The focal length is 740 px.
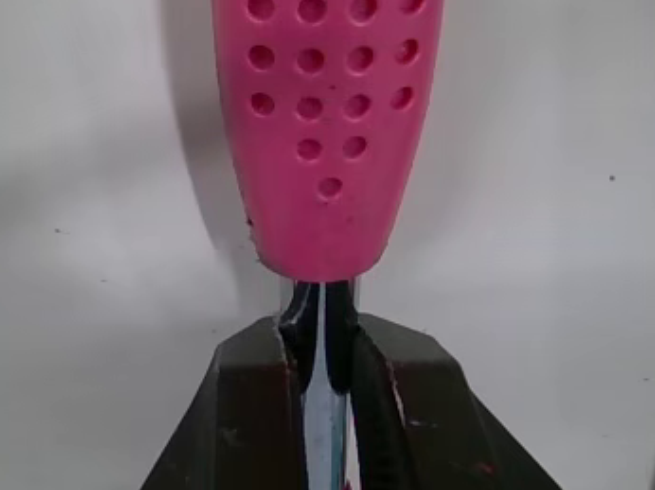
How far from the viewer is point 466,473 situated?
0.218 ft

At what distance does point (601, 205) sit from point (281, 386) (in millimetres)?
47

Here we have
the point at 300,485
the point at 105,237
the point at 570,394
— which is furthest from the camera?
the point at 570,394

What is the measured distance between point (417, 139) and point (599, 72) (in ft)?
0.074

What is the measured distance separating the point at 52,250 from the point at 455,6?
0.175 ft

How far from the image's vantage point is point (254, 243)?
3.52 inches

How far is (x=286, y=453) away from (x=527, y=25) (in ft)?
0.168

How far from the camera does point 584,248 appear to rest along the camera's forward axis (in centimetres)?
9.9

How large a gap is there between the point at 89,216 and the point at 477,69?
1.84 inches

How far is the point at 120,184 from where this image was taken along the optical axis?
83 millimetres

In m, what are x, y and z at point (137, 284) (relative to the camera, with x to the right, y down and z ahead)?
(-0.024, 0.005, 0.091)

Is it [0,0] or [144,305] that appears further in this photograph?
[144,305]

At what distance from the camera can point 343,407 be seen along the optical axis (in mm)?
103

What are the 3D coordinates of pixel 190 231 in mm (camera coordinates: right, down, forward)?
(-17, -1, 87)

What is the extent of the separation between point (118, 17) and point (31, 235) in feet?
0.093

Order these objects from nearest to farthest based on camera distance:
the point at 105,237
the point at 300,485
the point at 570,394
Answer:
the point at 300,485
the point at 105,237
the point at 570,394

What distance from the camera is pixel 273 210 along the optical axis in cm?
8.2

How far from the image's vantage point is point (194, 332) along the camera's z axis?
0.096 m

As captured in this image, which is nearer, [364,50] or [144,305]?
[364,50]

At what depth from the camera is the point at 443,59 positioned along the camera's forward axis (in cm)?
8.2

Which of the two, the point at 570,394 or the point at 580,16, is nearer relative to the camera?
the point at 580,16

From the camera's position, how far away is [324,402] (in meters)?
0.102

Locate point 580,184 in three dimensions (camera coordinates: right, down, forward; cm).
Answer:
(3.0, -0.7, 9.3)
